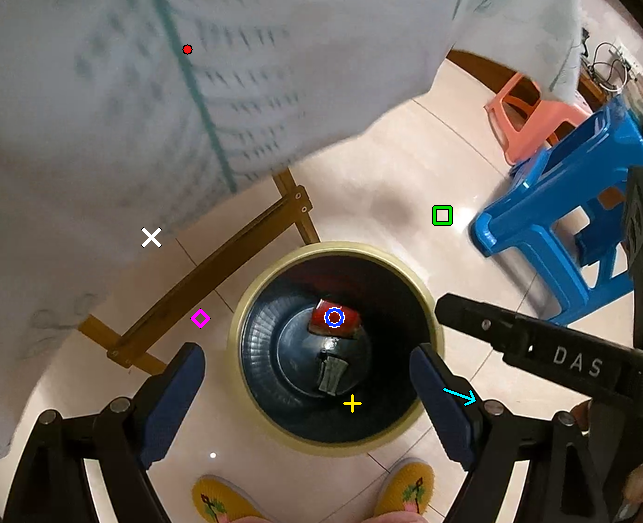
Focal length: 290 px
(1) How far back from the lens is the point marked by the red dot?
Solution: Close to 3.9 cm.
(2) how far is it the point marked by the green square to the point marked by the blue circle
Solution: My estimate is 36.6 cm.
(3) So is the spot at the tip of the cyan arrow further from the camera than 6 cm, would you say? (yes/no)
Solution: Yes.
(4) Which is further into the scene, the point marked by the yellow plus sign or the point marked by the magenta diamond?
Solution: the point marked by the magenta diamond
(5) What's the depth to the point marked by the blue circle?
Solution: 47.7 cm from the camera.
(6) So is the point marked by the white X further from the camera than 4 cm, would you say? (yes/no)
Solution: Yes.
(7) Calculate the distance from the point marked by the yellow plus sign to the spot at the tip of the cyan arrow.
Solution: Best guess: 38.5 cm.
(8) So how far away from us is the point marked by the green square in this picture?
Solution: Somewhere near 62.9 cm.
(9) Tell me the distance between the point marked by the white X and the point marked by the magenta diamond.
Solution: About 49.9 cm, straight-line.
